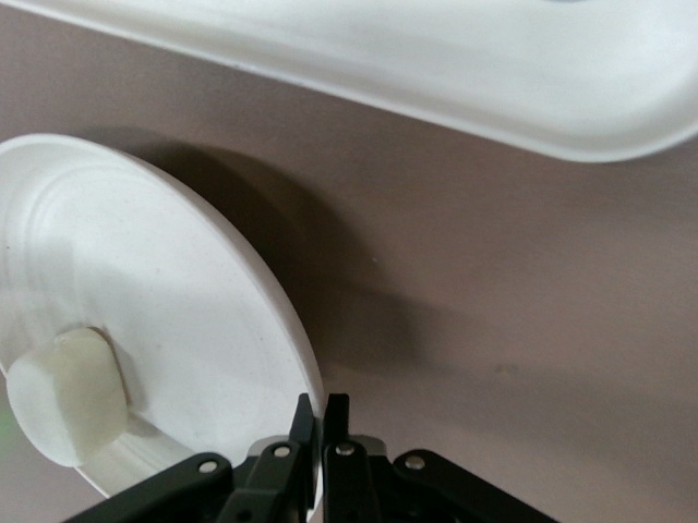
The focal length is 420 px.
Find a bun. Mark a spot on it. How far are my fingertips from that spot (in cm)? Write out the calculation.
Where the fingertips would meet: pixel (323, 416), depth ≈ 16.4 cm
Bun: pixel (68, 398), depth ≈ 20.0 cm
Ahead = object depth − fingertip depth = 20.0 − 16.4 = 3.6 cm
Right of the fingertips ≈ -12.5 cm
Down from the fingertips ≈ 0.5 cm
Straight-line distance = √(ahead² + right² + down²) = √(3.6² + (-12.5)² + 0.5²) = 13.0 cm
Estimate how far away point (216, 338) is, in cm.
19.0
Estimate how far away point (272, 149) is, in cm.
16.0
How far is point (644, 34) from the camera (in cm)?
10.6
